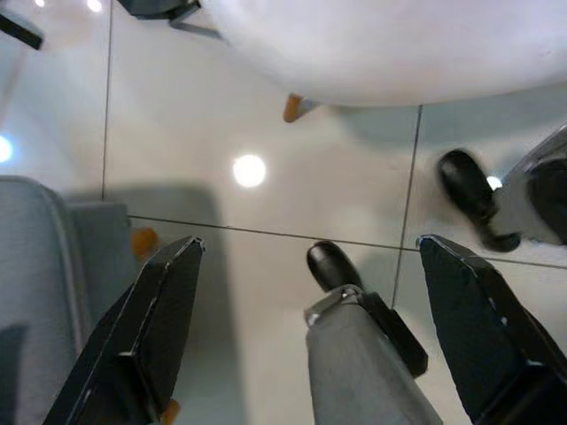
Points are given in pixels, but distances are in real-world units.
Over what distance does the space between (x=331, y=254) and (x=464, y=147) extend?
0.321m

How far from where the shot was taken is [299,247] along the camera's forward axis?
0.721 meters

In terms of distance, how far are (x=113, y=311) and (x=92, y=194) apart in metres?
0.845

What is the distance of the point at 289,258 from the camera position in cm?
72.5

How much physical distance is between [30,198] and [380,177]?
55.4cm

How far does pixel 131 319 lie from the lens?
0.231 ft

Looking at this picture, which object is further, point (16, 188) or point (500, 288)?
point (16, 188)

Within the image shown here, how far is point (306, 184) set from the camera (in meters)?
0.716

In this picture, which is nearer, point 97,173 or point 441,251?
point 441,251

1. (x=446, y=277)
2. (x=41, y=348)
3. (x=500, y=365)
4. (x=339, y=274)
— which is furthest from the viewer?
(x=339, y=274)

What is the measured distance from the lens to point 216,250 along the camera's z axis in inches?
29.32

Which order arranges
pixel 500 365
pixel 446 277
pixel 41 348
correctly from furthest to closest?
pixel 41 348
pixel 446 277
pixel 500 365

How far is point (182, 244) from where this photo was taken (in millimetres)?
97

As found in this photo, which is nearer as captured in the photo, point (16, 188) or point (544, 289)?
point (16, 188)

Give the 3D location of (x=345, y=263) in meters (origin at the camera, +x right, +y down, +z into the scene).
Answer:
(0.110, 0.099, 0.679)

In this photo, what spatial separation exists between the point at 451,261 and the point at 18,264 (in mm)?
457

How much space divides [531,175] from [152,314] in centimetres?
39.7

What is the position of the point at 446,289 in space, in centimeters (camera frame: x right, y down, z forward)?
(4.3, 2.1, 9.5)

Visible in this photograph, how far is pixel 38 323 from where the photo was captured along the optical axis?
395 mm

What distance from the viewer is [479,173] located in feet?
2.089

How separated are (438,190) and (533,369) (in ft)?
2.192

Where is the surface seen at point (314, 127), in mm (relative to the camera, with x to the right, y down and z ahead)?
(56, -163, 710)

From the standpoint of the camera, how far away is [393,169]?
0.691 meters
